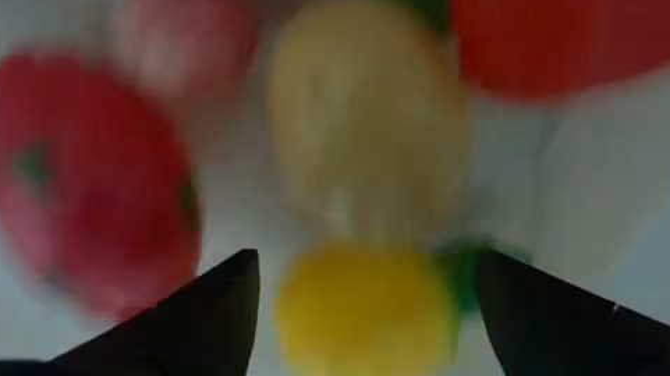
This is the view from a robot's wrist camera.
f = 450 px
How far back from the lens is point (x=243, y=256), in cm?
9.9 cm.
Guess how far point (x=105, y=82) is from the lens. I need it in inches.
4.0 in.
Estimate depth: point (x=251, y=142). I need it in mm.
132 mm.
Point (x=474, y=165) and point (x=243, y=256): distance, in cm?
7.5 cm.
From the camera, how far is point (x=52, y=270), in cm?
10.4 cm.
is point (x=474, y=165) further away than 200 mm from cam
Nope.
